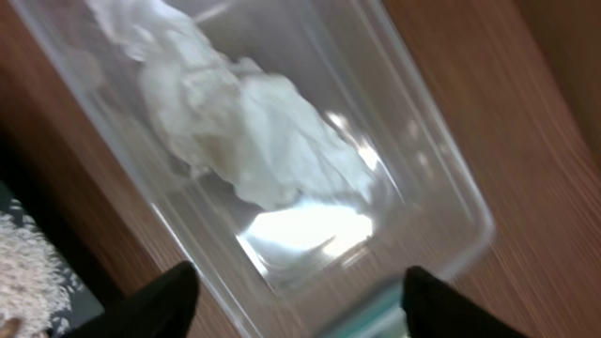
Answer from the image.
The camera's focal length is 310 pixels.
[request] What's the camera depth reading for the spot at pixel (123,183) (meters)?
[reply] roughly 0.27m
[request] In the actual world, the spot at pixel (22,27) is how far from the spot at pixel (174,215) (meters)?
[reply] roughly 0.20m
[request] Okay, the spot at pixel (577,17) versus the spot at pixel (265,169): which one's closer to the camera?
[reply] the spot at pixel (265,169)
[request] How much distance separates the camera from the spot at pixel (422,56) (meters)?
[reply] roughly 0.31m
